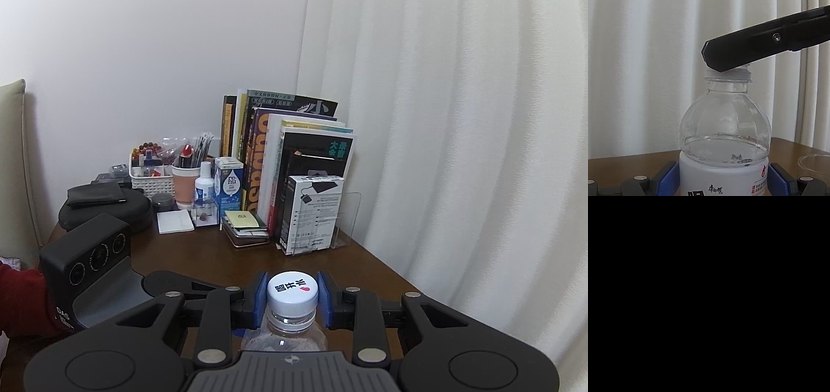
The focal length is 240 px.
Quick sanity check: the spot at [750, 3] more than 100cm out from the camera?
Answer:
no
Which object, the spot at [672, 147] or the spot at [645, 172], has more distance to the camera?
Answer:
spot at [672, 147]
What distance is there between the spot at [750, 3] and the spot at [798, 193] in centimetres? Leave out the unit.
Answer:
61.6
Can you tell how far the spot at [800, 90] is from the camera in centimetres? Leave out the unit.
Answer:
72.4
Given the spot at [772, 88] and the spot at [627, 70], return the one farther from the camera.
Answer:
spot at [772, 88]
What's the depth of the spot at [798, 193] in this frame in centimetres? Leave out the unit.
Answer:
9.4
